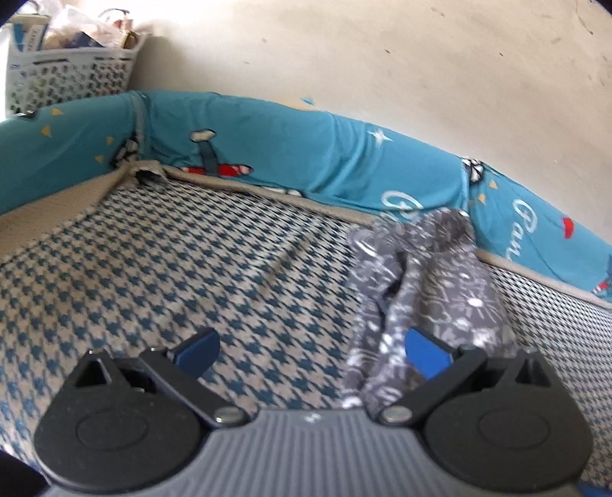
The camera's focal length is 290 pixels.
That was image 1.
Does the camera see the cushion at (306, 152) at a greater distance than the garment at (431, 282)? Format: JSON {"estimate": true}
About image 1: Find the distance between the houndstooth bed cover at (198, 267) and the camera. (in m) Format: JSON {"estimate_m": 0.295}
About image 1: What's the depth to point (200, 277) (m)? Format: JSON {"estimate_m": 0.284}
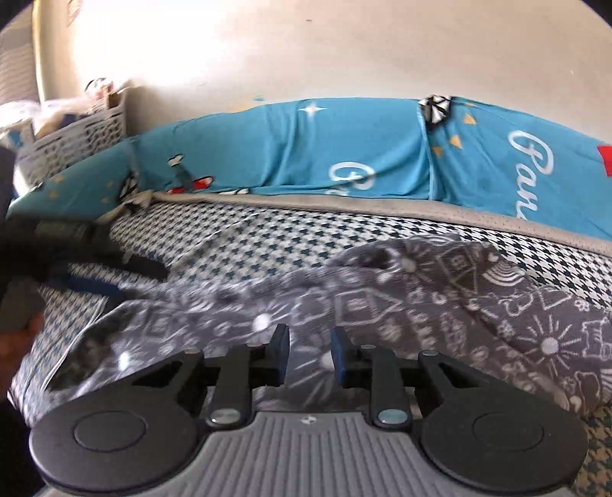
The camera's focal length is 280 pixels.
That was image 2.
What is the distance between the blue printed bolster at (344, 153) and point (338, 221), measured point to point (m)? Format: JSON {"estimate_m": 0.111}
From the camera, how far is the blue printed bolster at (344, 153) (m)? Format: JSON {"estimate_m": 0.417}
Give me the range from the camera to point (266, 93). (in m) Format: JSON {"estimate_m": 0.491}
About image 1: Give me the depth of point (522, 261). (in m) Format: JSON {"estimate_m": 0.502}
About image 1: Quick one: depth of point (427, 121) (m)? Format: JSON {"estimate_m": 0.509}
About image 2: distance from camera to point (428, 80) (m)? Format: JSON {"estimate_m": 0.377}
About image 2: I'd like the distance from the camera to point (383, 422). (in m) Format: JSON {"estimate_m": 0.054}
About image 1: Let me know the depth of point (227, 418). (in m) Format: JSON {"estimate_m": 0.059}
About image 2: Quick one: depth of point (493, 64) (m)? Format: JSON {"estimate_m": 0.311}
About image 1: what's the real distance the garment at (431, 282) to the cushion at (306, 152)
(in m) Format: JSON {"estimate_m": 0.314}
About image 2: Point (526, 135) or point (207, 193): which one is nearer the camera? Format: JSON {"estimate": "point (526, 135)"}
